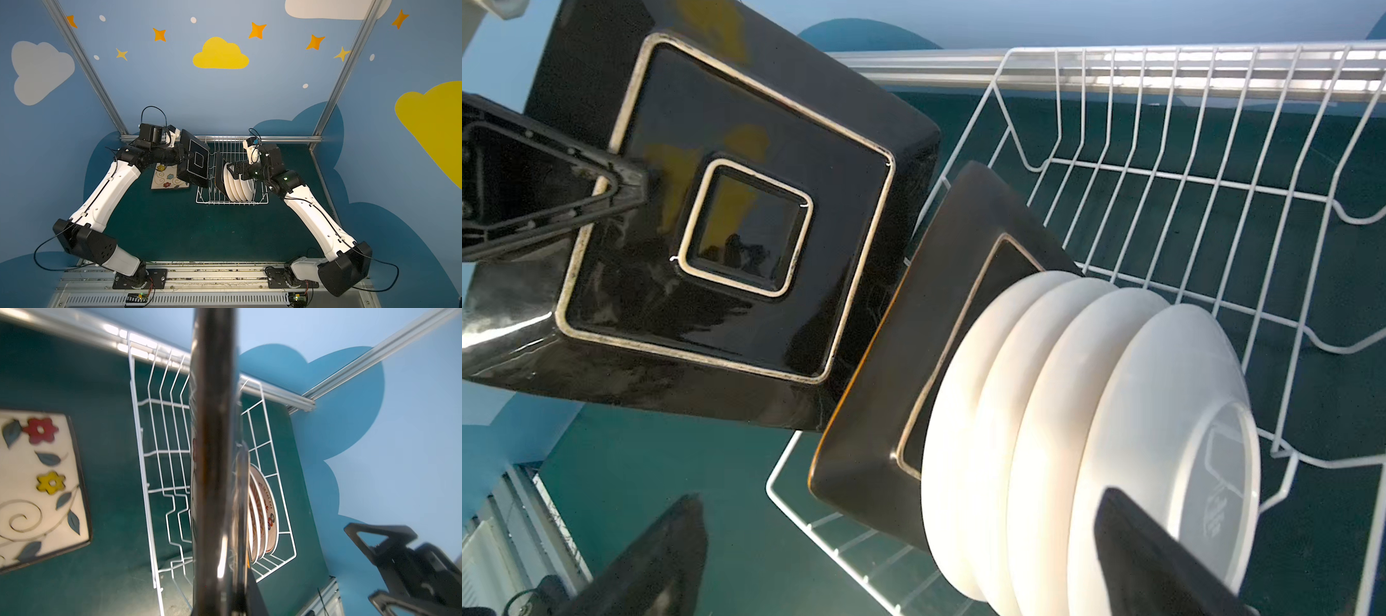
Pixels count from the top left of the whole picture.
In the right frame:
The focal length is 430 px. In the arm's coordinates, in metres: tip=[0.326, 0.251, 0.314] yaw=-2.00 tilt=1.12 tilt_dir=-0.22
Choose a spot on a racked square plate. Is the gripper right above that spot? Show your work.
Racked square plate: pixel (924, 349)
Where the gripper would land: (1006, 548)
Offset right in the image ≈ -0.023 m
Offset up in the image ≈ 0.085 m
Image right, in the arm's axes = (cos(yaw), sin(yaw)) = (cos(-2.00), sin(-2.00)) = (-0.416, -0.909)
Image up, in the arm's axes = (-sin(yaw), cos(yaw)) = (0.909, -0.416)
Move = offset right × image right + offset up × image up = -0.023 × (-0.416, -0.909) + 0.085 × (0.909, -0.416) = (0.087, -0.014) m
New position = tip + move = (0.326, 0.251) + (0.087, -0.014) = (0.413, 0.237) m
Length of the move = √(0.087² + (-0.014)²) = 0.088 m
Lined up (within 0.02 m)? 0.088 ≥ 0.02, so no
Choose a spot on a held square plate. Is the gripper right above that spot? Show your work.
Held square plate: pixel (706, 237)
Where the gripper would land: (1006, 548)
Offset right in the image ≈ -0.115 m
Offset up in the image ≈ 0.131 m
Image right, in the arm's axes = (cos(yaw), sin(yaw)) = (cos(-2.00), sin(-2.00)) = (-0.416, -0.909)
Image up, in the arm's axes = (-sin(yaw), cos(yaw)) = (0.909, -0.416)
Move = offset right × image right + offset up × image up = -0.115 × (-0.416, -0.909) + 0.131 × (0.909, -0.416) = (0.167, 0.050) m
New position = tip + move = (0.326, 0.251) + (0.167, 0.050) = (0.493, 0.301) m
Length of the move = √(0.167² + 0.050²) = 0.174 m
Lined up (within 0.02 m)? 0.174 ≥ 0.02, so no
